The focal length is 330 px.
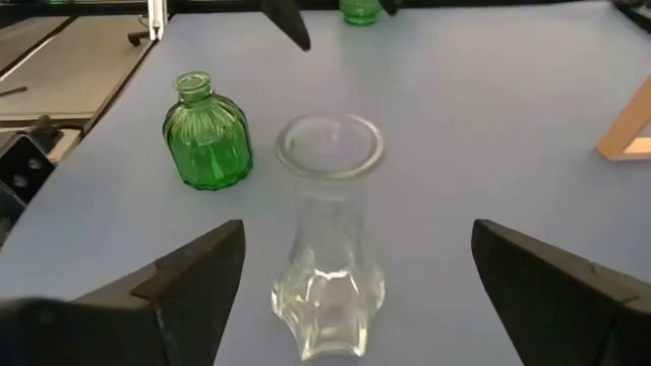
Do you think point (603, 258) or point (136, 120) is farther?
point (136, 120)

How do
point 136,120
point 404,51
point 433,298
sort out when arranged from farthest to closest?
1. point 404,51
2. point 136,120
3. point 433,298

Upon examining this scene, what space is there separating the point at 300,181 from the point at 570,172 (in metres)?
0.232

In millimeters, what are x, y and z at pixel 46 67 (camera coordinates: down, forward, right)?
(-764, 2184, -1843)

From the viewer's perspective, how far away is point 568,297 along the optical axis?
0.228 ft

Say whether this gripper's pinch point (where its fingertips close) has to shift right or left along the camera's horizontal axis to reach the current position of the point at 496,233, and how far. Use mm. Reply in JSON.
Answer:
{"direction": "right", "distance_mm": 38}

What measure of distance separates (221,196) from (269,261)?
74 mm

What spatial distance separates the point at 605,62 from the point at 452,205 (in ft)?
1.178

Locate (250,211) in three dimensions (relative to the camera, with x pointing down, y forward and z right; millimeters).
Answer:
(22, 255, -56)

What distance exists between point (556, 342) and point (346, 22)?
0.536 meters

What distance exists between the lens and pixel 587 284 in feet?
0.215

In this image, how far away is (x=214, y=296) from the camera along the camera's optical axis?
84 millimetres

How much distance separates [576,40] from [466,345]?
1.649 ft

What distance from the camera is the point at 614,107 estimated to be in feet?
1.165

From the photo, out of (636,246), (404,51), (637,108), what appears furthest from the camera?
(404,51)

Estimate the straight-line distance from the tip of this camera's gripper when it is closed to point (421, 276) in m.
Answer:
0.128

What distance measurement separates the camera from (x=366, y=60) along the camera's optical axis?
1.419ft

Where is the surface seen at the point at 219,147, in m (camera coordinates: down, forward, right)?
(-0.026, 0.248, -0.078)

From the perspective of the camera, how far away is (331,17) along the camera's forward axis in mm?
542

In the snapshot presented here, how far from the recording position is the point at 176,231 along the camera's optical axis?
0.793 ft

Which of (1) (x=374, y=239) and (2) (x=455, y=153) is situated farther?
(2) (x=455, y=153)

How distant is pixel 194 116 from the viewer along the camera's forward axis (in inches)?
9.38

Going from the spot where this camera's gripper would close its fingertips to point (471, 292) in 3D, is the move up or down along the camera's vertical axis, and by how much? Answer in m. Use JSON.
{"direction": "down", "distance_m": 0.051}

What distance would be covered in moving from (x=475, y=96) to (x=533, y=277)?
337 mm

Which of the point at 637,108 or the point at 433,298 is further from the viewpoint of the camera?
the point at 637,108

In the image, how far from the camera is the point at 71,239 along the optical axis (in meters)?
0.236

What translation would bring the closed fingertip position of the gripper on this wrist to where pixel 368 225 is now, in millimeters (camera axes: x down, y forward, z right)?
(13, 137, 22)
